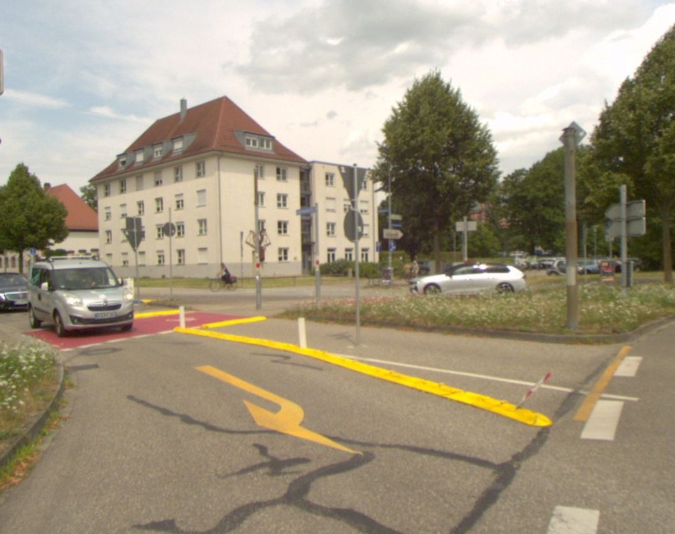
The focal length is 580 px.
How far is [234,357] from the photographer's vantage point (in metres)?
10.6

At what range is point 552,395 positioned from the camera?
7455 millimetres

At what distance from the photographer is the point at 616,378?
8.35m

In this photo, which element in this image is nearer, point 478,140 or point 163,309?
point 163,309

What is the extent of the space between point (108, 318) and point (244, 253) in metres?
42.0

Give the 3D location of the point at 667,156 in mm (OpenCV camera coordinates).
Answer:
(14015, -4696, 25507)

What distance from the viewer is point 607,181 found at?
2689 cm

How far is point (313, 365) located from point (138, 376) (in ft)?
9.12

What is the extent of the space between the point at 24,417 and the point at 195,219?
5101cm

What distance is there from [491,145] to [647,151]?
758 cm

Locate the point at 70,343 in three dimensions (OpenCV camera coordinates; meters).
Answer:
(-6.33, 1.79, 13.49)

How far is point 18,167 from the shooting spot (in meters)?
52.2

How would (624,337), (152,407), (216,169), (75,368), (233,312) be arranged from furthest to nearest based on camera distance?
1. (216,169)
2. (233,312)
3. (624,337)
4. (75,368)
5. (152,407)

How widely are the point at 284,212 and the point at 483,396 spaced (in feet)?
172

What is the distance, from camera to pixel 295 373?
342 inches

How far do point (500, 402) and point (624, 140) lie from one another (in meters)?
24.9

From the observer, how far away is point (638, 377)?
8467 millimetres

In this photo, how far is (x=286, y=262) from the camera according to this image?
5906cm

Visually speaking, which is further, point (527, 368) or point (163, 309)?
point (163, 309)

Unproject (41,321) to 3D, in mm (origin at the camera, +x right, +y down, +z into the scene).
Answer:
(-7556, 1390, 14570)

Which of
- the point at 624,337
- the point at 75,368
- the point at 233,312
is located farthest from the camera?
the point at 233,312

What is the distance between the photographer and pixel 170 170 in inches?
2298

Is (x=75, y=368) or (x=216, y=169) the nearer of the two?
(x=75, y=368)
